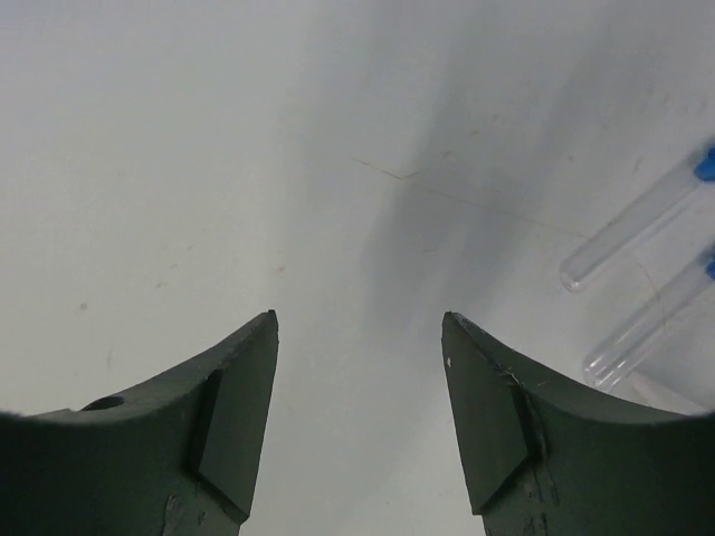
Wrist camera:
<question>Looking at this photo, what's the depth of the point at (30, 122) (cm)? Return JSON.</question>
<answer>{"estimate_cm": 25.3}</answer>
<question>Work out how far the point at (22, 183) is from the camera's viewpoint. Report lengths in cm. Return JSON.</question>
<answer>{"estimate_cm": 26.2}</answer>
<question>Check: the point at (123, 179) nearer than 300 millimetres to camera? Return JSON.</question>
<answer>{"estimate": true}</answer>
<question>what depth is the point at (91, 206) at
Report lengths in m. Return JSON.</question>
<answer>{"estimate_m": 0.253}</answer>
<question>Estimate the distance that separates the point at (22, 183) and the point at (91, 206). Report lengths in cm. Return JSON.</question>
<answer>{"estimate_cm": 5.0}</answer>
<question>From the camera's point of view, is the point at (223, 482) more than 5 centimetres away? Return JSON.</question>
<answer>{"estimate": true}</answer>
